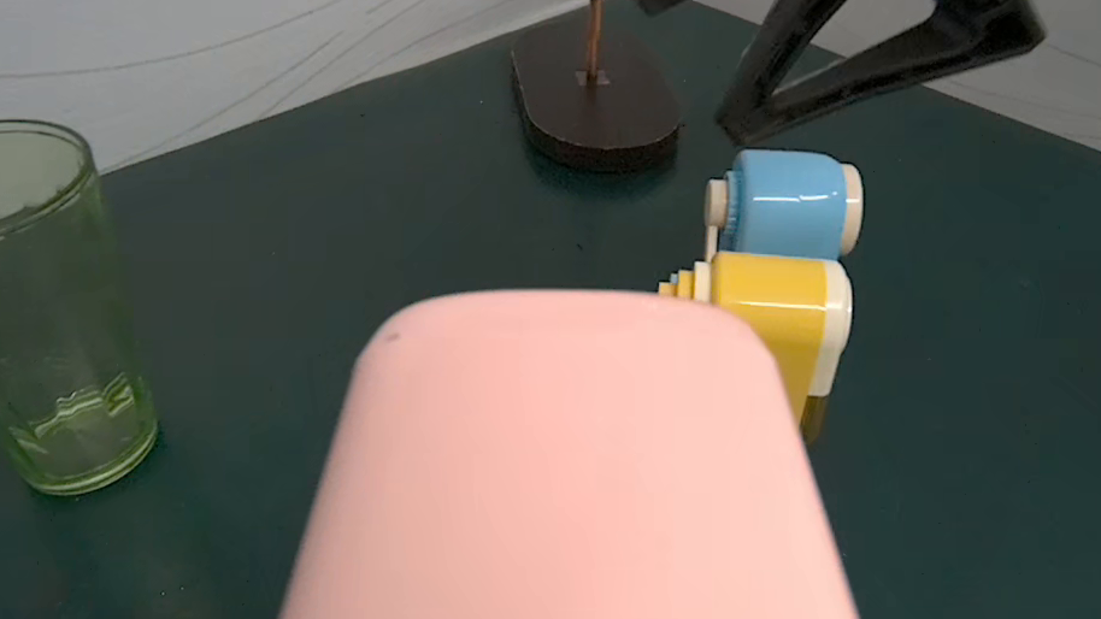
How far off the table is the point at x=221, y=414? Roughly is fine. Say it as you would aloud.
zero inches
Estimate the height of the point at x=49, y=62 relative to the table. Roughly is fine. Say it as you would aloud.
three inches
